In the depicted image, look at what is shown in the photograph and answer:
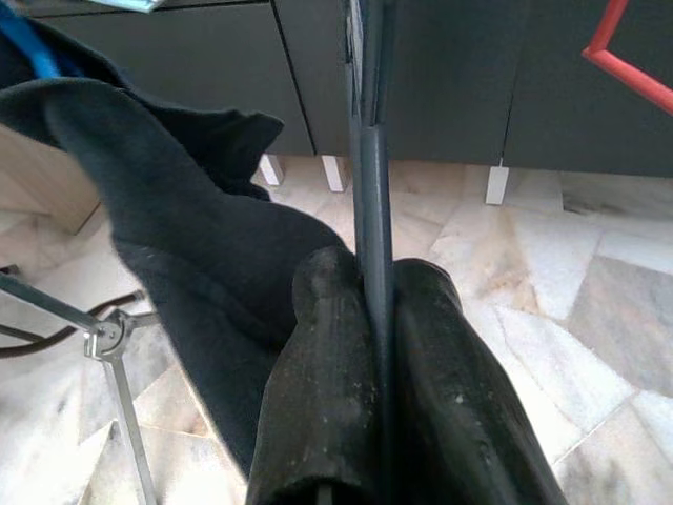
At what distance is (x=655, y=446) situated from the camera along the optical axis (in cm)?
68.5

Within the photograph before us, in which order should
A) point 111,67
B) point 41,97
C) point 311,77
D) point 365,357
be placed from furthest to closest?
1. point 311,77
2. point 111,67
3. point 41,97
4. point 365,357

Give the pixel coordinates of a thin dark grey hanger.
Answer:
(372, 158)

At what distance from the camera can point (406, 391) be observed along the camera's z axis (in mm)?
63

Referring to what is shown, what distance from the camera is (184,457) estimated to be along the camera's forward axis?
0.810m

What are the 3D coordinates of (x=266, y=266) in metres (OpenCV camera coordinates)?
(-0.023, 0.005, 0.136)

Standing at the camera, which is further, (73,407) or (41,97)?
(73,407)

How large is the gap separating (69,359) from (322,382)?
114.5cm

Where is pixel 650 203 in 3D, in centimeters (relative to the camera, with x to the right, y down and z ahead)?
(69.7, -10.9, 95.2)

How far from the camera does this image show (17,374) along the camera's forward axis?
99.3 cm

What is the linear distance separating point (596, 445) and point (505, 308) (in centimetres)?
28.0

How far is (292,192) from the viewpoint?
119.9cm

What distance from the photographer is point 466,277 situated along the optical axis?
933mm

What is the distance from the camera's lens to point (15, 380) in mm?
983

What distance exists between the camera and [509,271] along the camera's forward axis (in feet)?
3.018

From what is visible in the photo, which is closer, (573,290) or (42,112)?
(42,112)

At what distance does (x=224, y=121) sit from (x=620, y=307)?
87.7 centimetres

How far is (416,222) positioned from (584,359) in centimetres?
45.8
